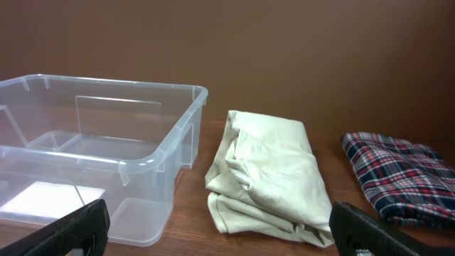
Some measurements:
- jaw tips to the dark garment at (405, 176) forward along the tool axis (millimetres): 226
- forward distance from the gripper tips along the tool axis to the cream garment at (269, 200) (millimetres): 147
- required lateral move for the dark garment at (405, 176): right
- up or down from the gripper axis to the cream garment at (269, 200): down
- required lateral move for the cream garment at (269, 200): right
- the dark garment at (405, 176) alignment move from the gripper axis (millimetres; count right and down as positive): 283, 150
